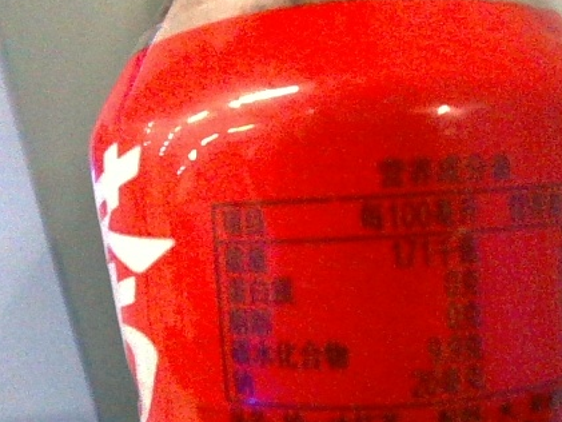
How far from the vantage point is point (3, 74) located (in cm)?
22.6

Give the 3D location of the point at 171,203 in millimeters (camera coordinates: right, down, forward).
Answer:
(-13, -1, 62)

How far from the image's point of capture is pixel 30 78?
0.784 ft

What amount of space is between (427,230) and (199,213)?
0.083 feet

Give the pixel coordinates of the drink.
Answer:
(365, 277)

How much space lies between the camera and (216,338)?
61 millimetres

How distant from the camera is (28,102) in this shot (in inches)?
9.35

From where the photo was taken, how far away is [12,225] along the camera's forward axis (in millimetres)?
245

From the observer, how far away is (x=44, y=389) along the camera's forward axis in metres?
0.274

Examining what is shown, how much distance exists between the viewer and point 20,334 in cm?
26.3

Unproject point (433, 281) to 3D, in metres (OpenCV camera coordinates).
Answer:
(0.017, 0.008, 0.057)

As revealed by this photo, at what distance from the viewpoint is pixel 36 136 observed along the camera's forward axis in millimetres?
242
